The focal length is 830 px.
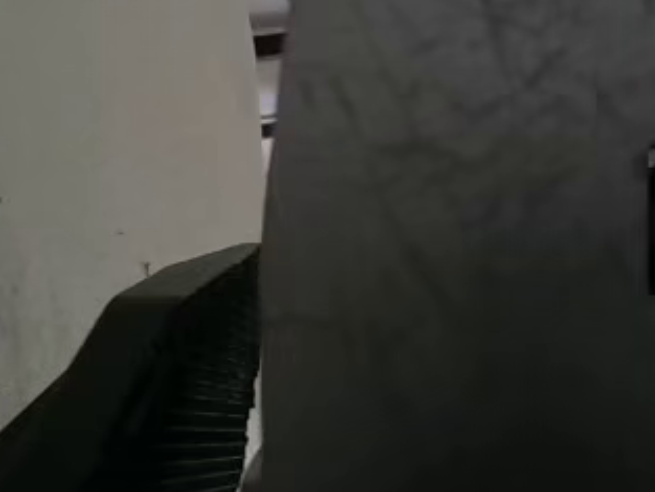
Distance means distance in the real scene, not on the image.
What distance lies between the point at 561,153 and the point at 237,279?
1.57 inches

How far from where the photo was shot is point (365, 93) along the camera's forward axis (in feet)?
0.228

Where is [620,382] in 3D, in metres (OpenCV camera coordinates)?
(0.022, 0.010, 0.061)

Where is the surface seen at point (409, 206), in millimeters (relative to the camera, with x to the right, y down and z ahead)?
(7, -3, 67)

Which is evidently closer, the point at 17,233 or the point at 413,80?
the point at 413,80

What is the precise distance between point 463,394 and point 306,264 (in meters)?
0.017

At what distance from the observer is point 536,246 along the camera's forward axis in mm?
64

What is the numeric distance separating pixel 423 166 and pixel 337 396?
0.066 feet

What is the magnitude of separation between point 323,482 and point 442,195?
25mm

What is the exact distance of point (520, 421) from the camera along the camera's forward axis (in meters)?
0.063

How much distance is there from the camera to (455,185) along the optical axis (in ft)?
0.217

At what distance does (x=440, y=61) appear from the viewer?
69mm

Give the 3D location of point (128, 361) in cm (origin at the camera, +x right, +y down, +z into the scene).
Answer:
(-1.6, 1.0, 7.4)

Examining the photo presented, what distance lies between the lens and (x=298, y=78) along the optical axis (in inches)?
2.84

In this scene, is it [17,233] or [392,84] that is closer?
[392,84]

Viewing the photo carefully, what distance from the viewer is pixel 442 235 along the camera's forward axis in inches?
2.62

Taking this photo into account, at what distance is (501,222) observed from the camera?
65mm

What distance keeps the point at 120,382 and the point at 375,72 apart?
33mm

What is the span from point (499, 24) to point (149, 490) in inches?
1.92

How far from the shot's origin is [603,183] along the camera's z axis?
0.205ft

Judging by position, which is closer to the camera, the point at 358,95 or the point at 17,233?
the point at 358,95
